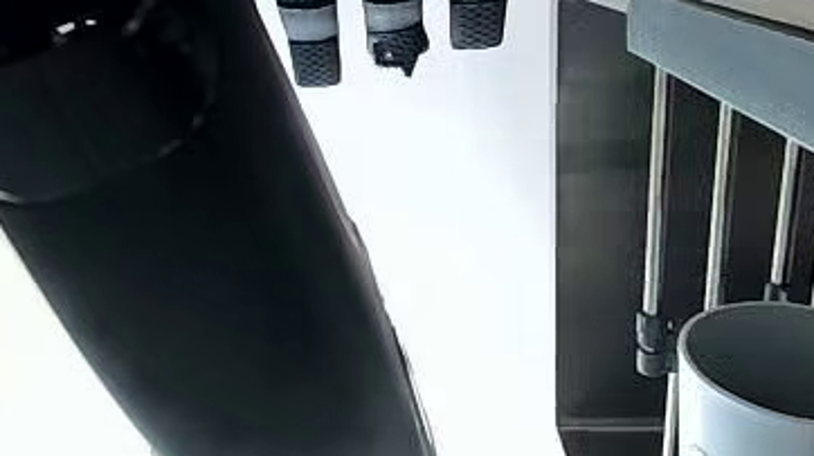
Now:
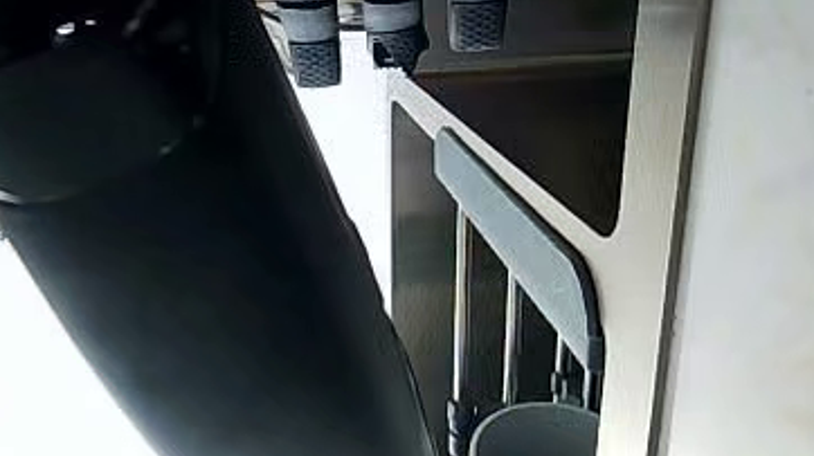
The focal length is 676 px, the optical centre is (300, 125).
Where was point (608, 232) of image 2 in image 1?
out of view
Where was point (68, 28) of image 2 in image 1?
on the gripper
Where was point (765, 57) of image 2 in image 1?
out of view
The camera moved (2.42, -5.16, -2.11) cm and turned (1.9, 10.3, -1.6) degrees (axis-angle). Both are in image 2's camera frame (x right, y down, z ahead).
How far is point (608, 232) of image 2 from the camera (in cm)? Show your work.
In image 1: out of view, so can't triangulate
Estimated depth: about 20.4 cm
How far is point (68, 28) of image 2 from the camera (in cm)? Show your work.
In image 1: it moves with the camera, so can't triangulate
Estimated depth: about 5.7 cm
